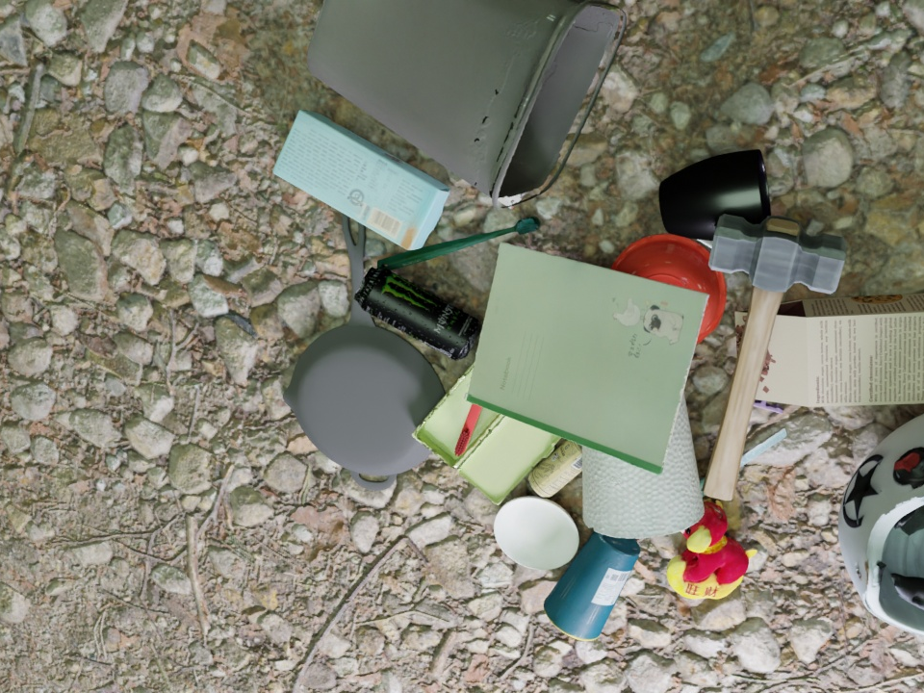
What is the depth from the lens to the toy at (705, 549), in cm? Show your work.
Edges: (720, 503), (675, 592)
Real span across the view ≈ 11.4 cm
Span in the image = sqrt((720 - 675)^2 + (592 - 503)^2) = 100 px
Focal length ≈ 880 px
Depth = focal length * real span / span in the image = 880 * 11.4 / 100 = 100.3 cm
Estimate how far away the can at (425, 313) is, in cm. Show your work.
Edges: (362, 283), (476, 344)
Real span across the view ≈ 14.2 cm
Span in the image = sqrt((476 - 362)^2 + (344 - 283)^2) = 129 px
Depth = focal length * real span / span in the image = 880 * 14.2 / 129 = 96.9 cm
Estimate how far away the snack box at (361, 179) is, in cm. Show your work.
Edges: (285, 139), (436, 224)
Real span across the view ≈ 18.5 cm
Span in the image = sqrt((436 - 285)^2 + (224 - 139)^2) = 173 px
Depth = focal length * real span / span in the image = 880 * 18.5 / 173 = 94.1 cm
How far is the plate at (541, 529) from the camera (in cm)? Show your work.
Edges: (493, 534), (579, 534)
Real span across the view ≈ 10.2 cm
Span in the image = 579 - 493 = 86 px
Depth = focal length * real span / span in the image = 880 * 10.2 / 86 = 104.4 cm
